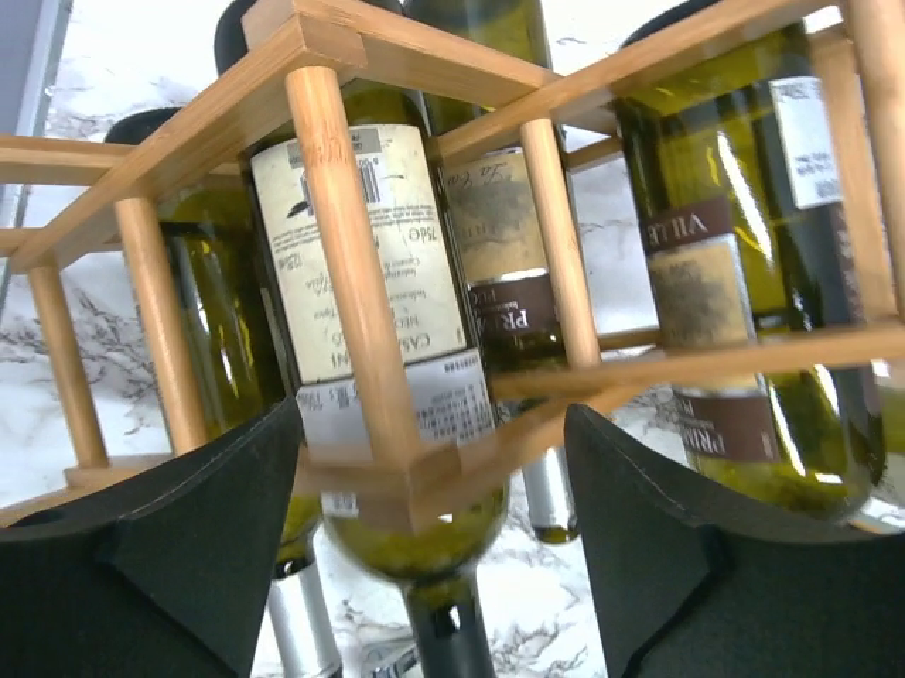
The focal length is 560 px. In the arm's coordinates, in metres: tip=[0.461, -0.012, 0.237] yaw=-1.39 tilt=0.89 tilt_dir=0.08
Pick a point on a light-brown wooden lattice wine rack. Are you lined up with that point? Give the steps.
Light-brown wooden lattice wine rack: pixel (313, 45)
Spot straight below the gripper: (424, 405)
Error right in the image ≈ -0.029 m
Error up in the image ≈ 0.088 m
Image right, in the arm's axes = (cos(yaw), sin(yaw)) = (cos(-1.39), sin(-1.39)) = (0.180, -0.984)
Image up, in the arm's axes = (-sin(yaw), cos(yaw)) = (0.984, 0.180)
Move = error right × image right + error up × image up = -0.029 × (0.180, -0.984) + 0.088 × (0.984, 0.180) = (0.081, 0.044) m
New position = tip + move = (0.461, -0.012) + (0.081, 0.044) = (0.542, 0.032) m
Length of the move = √(0.081² + 0.044²) = 0.092 m
Lined up (within 0.02 m)? 0.092 ≥ 0.02, so no
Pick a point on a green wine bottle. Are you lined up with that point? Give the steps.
Green wine bottle: pixel (431, 564)
Spot straight below the gripper: (424, 405)
Error right in the image ≈ 0.004 m
Error up in the image ≈ -0.058 m
Image right, in the arm's axes = (cos(yaw), sin(yaw)) = (cos(-1.39), sin(-1.39)) = (0.180, -0.984)
Image up, in the arm's axes = (-sin(yaw), cos(yaw)) = (0.984, 0.180)
Move = error right × image right + error up × image up = 0.004 × (0.180, -0.984) + (-0.058) × (0.984, 0.180) = (-0.056, -0.014) m
New position = tip + move = (0.461, -0.012) + (-0.056, -0.014) = (0.405, -0.026) m
Length of the move = √((-0.056)² + (-0.014)²) = 0.058 m
Lined up (within 0.02 m)? 0.058 ≥ 0.02, so no
